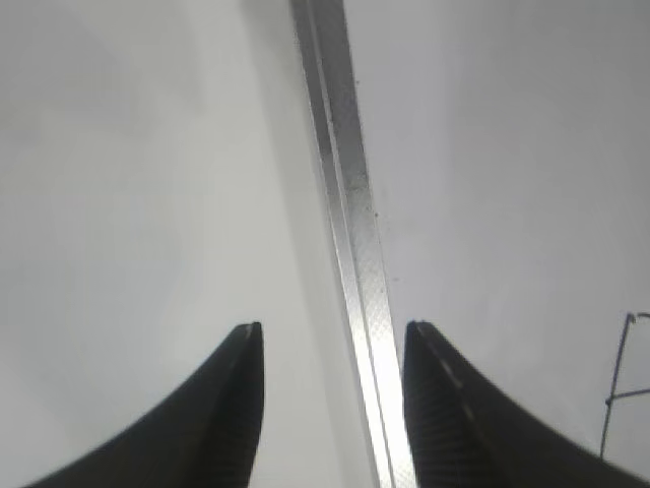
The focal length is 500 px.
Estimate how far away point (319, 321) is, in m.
0.218
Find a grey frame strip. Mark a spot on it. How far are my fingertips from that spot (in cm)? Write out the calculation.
Where the fingertips would meet: pixel (336, 375), depth ≈ 12.0 cm
Grey frame strip: pixel (321, 27), depth ≈ 17.2 cm
Forward = object depth - fingertip depth = 17.2 - 12.0 = 5.2 cm
Right of the fingertips ≈ -0.4 cm
Down from the fingertips ≈ -10.4 cm
Distance = sqrt(forward^2 + right^2 + down^2) = sqrt(5.2^2 + (-0.4)^2 + (-10.4)^2) = 11.6 cm
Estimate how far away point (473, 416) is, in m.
0.078
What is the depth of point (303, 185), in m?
0.198
